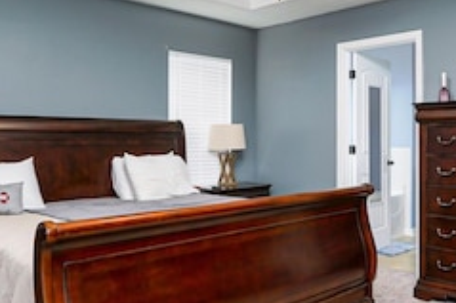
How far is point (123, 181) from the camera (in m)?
4.379
